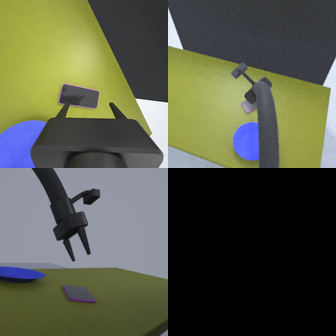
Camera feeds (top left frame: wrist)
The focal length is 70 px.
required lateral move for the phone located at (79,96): Left
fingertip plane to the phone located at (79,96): 3.2 in
